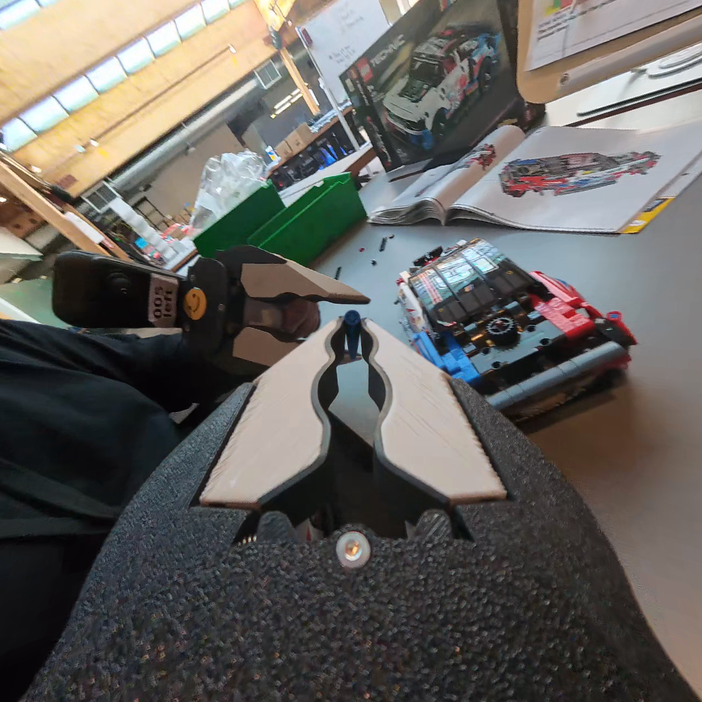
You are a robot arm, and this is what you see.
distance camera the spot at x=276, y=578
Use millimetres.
48 mm
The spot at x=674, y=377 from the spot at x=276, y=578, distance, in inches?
10.0 in
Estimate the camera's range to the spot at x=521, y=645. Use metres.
0.041 m
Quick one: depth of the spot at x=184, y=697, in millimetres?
38 mm
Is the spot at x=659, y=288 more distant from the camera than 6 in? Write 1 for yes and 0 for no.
1
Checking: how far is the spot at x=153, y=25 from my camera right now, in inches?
164.5 in
